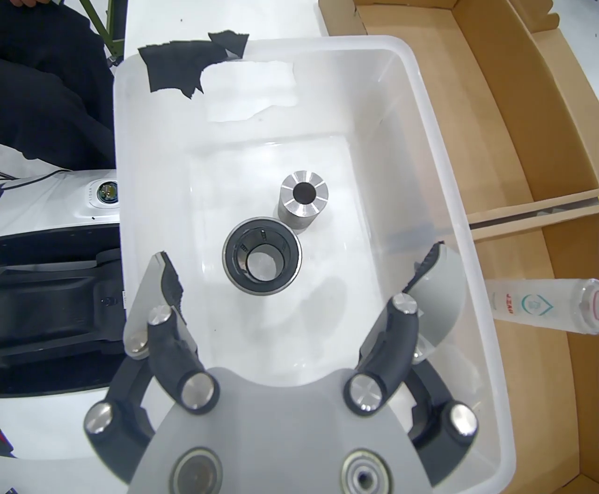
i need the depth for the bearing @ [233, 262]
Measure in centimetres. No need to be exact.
14 cm or so.
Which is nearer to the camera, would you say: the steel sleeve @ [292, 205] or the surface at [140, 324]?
the surface at [140, 324]
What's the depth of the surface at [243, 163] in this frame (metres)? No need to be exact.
0.22 m from the camera.
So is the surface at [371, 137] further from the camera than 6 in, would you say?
Yes.
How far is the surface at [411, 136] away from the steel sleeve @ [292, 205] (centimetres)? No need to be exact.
approx 10 cm
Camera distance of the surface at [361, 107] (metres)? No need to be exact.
Somewhere near 0.20 m.
